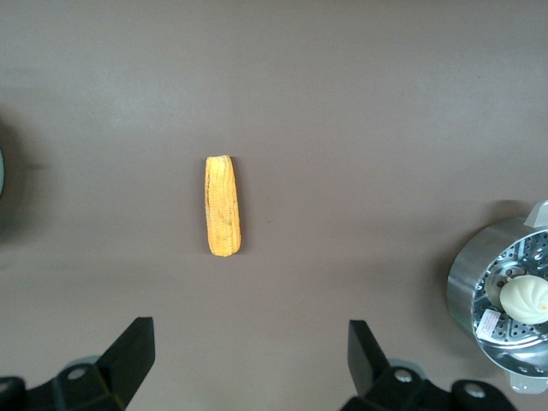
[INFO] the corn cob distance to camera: 20 inches
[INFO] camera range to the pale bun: 20 inches
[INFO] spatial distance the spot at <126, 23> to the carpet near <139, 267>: not in the image
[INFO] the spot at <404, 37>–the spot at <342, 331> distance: 19 inches
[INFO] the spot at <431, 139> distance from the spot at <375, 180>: 4 inches
